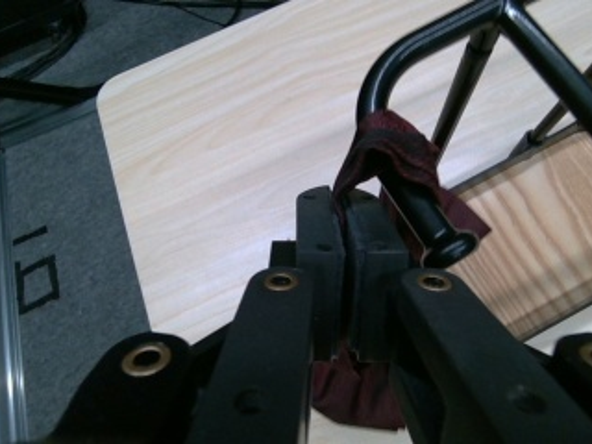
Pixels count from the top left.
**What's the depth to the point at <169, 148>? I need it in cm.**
33.9

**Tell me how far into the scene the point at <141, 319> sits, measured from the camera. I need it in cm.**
96.3

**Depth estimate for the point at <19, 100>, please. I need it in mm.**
1270

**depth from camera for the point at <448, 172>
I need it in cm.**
28.9

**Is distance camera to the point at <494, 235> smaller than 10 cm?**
nope

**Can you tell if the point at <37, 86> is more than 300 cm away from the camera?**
nope

